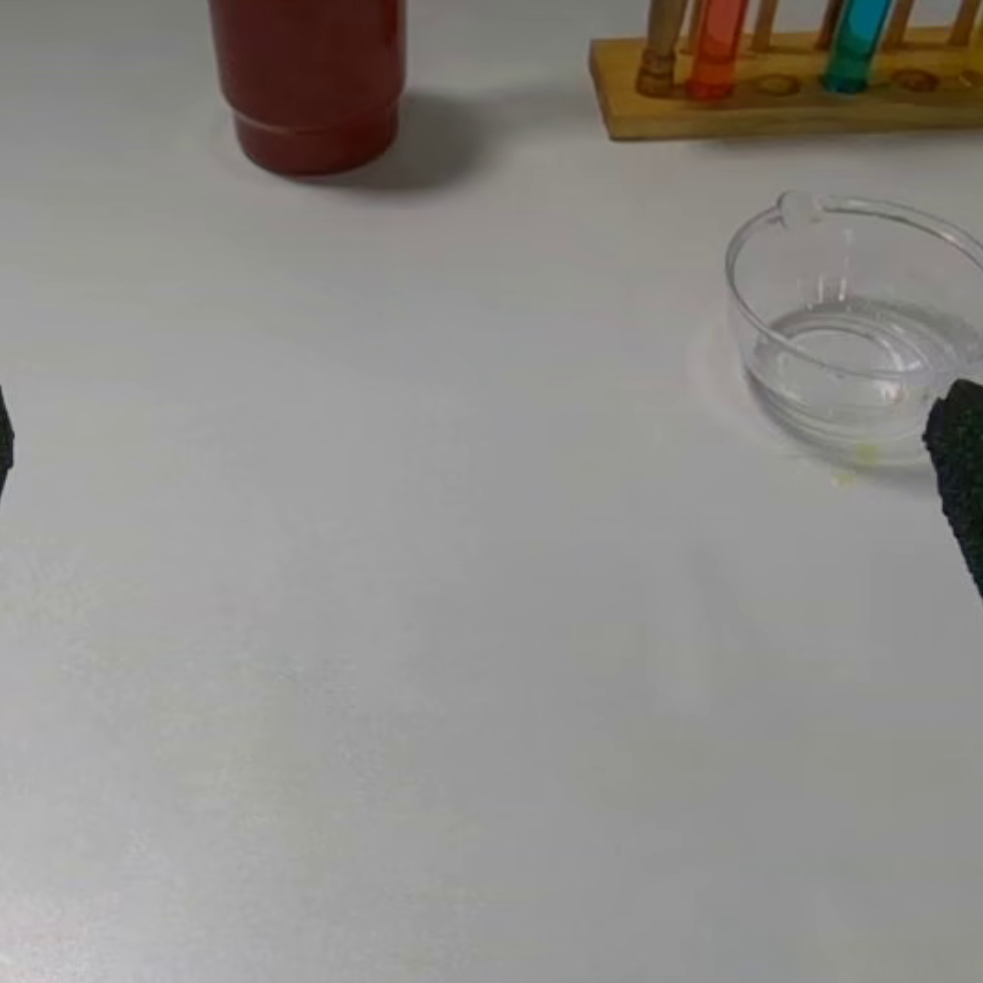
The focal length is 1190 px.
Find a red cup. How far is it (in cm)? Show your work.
Position in the image: (306, 15)
Edges: (212, 30), (404, 30)
Size in the image = 404 - 212 = 192 px
Actual size ≈ 7.3 cm
Depth = focal length · actual size / size in the image = 1190 · 7.3 / 192 = 45.2 cm
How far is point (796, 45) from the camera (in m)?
0.527
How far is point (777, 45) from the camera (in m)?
0.528
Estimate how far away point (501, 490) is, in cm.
37.2
